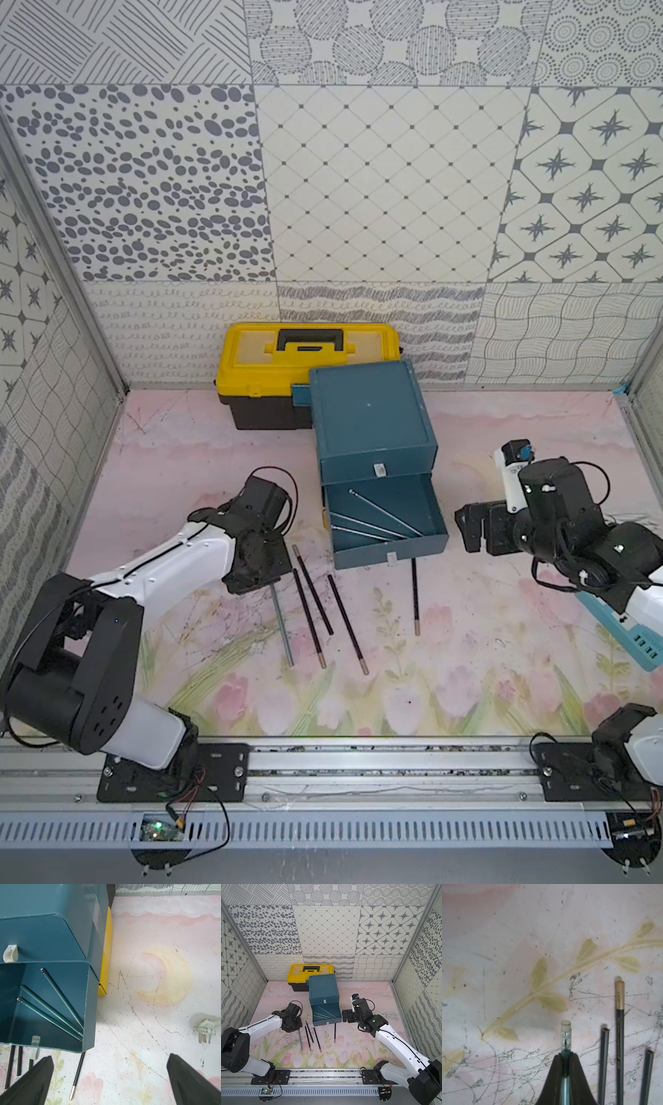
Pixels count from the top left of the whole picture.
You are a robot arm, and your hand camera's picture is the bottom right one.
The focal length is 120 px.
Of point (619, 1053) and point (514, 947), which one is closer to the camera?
point (514, 947)

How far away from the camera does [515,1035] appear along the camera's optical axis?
4.76 inches

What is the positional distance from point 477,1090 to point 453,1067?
3.1cm

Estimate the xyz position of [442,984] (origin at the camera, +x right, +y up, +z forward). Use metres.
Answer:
(-0.086, 0.007, 0.108)

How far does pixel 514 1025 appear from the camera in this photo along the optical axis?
11.9 centimetres

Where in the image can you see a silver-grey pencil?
(566, 1035)

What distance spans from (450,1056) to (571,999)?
4.66 inches

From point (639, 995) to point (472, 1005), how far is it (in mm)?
155

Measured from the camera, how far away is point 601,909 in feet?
0.32

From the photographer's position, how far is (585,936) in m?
0.10

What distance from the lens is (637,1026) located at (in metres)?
0.12

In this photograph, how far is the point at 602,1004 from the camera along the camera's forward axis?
11.8 cm

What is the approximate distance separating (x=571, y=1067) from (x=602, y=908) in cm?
11.6

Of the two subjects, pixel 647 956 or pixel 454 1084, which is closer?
pixel 647 956

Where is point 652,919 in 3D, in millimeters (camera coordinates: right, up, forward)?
(90, 63, 101)

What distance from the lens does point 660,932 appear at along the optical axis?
104 millimetres

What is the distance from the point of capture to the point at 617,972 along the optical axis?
0.11m
